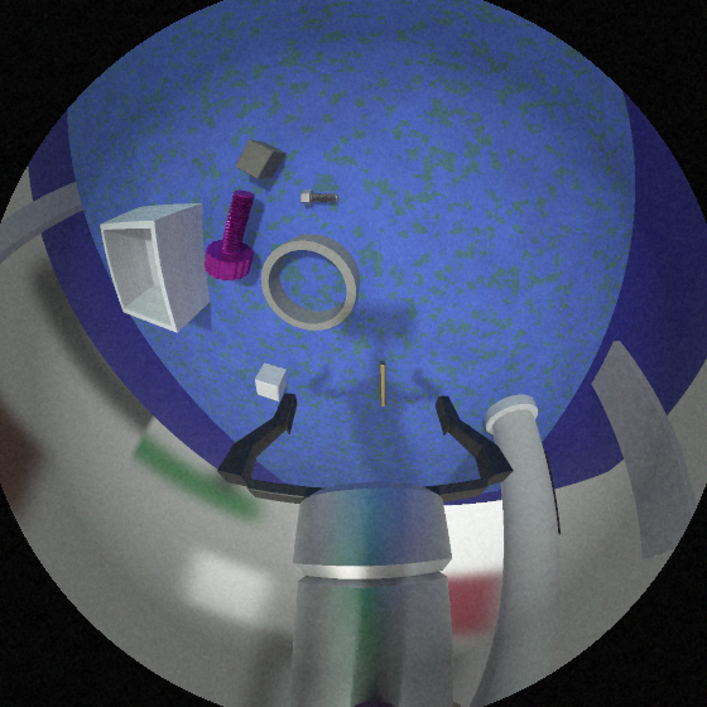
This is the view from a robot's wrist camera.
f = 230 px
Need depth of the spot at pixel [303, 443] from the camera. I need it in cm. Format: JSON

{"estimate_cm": 48.3}

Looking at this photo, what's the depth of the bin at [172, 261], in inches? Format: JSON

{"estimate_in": 6.7}

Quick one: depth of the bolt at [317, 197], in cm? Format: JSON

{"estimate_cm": 15.9}

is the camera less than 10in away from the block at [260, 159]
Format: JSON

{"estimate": true}

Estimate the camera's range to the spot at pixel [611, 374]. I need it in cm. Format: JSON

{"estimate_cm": 85.1}

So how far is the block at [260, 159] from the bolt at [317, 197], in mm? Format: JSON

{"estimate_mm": 58}

